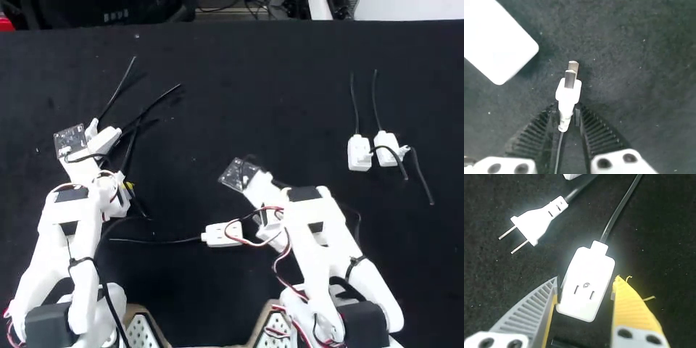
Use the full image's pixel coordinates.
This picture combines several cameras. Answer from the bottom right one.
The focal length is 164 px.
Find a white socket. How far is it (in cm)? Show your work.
Location: (589, 265)
Edges: (572, 316), (601, 242)
Size in the image = √((601 - 572)² + (316 - 242)²) = 79 px
Real size ≈ 5.9 cm
Depth = focal length × real size / size in the image = 164 × 5.9 / 79 = 12.2 cm
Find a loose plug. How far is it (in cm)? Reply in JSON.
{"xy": [537, 219], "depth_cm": 11.8}
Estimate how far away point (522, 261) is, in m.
0.132
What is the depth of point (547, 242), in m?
0.132
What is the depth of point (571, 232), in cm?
13.3
